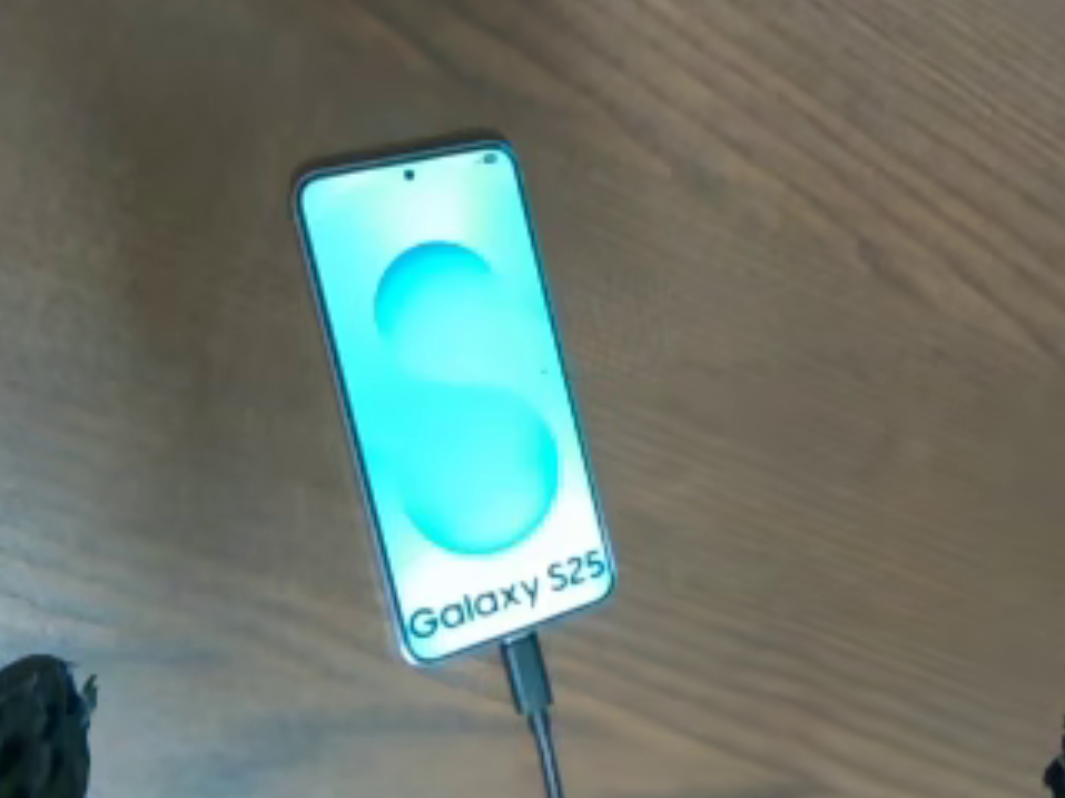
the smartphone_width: 6.7 cm.
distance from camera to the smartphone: 31.8 cm.
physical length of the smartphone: 14.5 cm.
